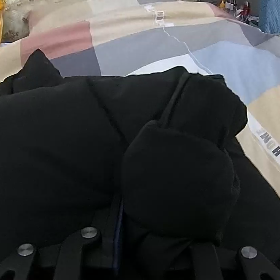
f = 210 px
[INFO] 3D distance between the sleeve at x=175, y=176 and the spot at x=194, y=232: 25 mm
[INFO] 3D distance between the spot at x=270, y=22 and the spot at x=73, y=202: 968 mm
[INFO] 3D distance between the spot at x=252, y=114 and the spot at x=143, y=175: 291 mm
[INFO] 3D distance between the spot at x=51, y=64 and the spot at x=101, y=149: 233 mm
